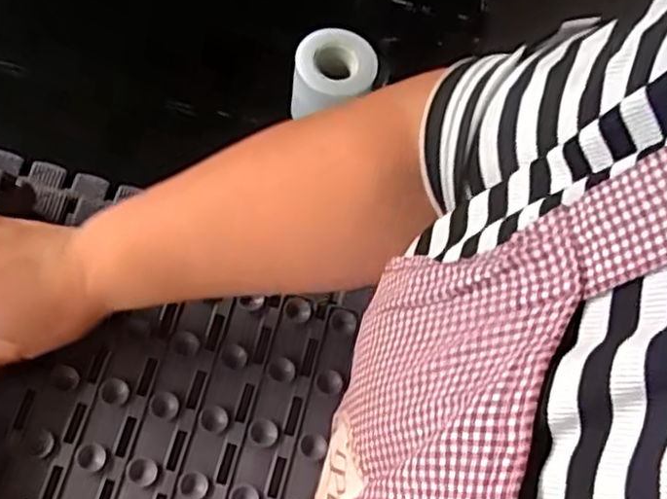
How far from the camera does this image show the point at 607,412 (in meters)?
0.204

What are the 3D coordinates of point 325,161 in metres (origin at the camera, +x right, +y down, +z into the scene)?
(-0.004, -0.044, 0.365)

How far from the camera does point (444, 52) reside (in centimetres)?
67.3

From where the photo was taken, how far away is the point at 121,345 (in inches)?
18.79

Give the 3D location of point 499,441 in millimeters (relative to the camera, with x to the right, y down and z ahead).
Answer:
(54, 63, 220)

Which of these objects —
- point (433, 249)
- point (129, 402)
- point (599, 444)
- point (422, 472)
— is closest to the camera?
point (599, 444)

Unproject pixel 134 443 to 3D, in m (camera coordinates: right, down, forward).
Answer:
(-0.135, 0.131, 0.451)

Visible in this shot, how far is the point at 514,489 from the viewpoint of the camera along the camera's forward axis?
20.7 cm

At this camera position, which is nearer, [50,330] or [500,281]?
[500,281]

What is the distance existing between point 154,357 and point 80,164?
0.186 meters

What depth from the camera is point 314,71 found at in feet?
1.835

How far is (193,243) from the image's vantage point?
0.399 metres

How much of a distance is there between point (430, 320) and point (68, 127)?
16.04 inches

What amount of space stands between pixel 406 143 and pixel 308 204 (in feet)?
0.198

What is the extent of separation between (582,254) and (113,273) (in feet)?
0.932

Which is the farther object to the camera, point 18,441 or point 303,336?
point 303,336

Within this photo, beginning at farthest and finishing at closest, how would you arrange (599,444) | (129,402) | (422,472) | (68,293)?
(129,402) → (68,293) → (422,472) → (599,444)

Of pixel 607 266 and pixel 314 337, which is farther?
pixel 314 337

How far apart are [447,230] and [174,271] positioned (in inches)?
6.86

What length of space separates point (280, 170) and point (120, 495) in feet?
0.788

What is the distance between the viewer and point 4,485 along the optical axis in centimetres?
42.5

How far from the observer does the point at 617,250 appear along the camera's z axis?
0.223 meters

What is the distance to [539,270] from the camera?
0.804 ft
